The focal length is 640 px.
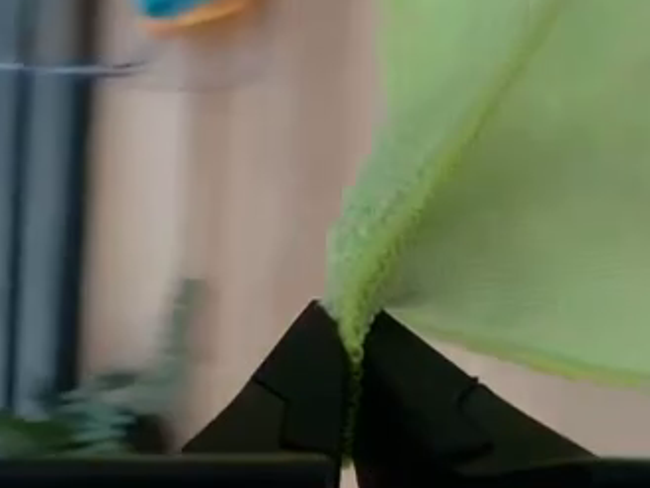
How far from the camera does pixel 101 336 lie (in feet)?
1.705

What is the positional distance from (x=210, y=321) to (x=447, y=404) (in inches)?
16.16

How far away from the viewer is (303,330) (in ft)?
0.308

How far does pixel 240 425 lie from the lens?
6.5 centimetres

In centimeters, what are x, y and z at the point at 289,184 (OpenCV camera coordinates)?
(-2.5, -4.1, 43.8)

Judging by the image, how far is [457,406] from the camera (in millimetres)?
71

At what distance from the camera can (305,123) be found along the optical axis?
43.3 centimetres

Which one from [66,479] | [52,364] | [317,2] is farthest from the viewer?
[52,364]

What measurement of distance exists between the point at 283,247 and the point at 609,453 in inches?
8.95

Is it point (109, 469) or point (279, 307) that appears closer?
point (109, 469)

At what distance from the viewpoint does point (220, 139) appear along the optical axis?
0.467 m

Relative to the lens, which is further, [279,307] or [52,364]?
[52,364]

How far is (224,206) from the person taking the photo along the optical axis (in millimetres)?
464

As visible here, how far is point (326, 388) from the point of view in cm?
7.6

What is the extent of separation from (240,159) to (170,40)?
0.392 feet

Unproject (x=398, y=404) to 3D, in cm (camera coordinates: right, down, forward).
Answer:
(0.8, 1.8, 7.2)

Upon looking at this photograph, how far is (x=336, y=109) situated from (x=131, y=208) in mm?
194

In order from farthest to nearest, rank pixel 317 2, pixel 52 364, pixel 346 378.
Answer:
pixel 52 364, pixel 317 2, pixel 346 378

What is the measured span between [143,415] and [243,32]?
292mm

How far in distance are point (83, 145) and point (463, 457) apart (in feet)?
1.743

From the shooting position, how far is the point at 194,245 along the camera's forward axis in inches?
18.72

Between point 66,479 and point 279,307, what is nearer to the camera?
point 66,479

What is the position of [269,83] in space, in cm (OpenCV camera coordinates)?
(-4.0, -11.3, 44.8)
